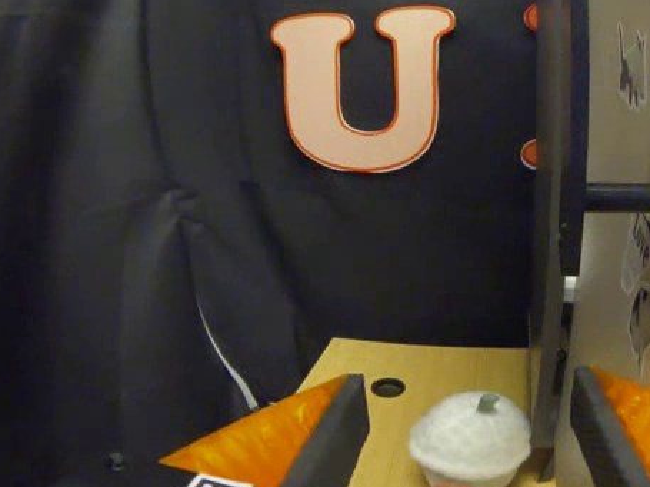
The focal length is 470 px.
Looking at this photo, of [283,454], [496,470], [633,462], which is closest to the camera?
[633,462]

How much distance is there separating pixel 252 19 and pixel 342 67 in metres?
0.227

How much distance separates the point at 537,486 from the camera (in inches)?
19.27

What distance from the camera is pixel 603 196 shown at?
113 millimetres

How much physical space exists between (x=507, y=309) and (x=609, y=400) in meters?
0.772

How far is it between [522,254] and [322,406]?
0.724 metres

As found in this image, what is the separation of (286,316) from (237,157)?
1.319 ft

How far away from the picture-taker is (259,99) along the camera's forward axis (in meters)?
0.843

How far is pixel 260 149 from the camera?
2.888ft

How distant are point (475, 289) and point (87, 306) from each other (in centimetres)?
74.2

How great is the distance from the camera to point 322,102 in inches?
30.96

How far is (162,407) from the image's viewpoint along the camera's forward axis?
0.910 metres

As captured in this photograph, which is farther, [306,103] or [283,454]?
[306,103]

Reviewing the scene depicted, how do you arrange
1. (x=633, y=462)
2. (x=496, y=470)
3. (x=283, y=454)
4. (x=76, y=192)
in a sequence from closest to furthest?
(x=633, y=462)
(x=283, y=454)
(x=496, y=470)
(x=76, y=192)

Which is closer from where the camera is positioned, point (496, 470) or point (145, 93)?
point (496, 470)

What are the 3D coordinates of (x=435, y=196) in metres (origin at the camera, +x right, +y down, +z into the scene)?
(0.193, -0.094, 0.783)

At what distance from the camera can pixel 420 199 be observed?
0.796 metres

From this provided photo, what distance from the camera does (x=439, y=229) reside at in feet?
2.647

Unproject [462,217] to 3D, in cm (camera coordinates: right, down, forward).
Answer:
(24.1, -5.0, 77.9)

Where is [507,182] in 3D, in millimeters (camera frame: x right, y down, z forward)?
(307, -115, 719)

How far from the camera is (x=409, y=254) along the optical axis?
0.853 metres

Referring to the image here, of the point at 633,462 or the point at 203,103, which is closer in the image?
the point at 633,462

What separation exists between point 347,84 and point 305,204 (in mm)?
274
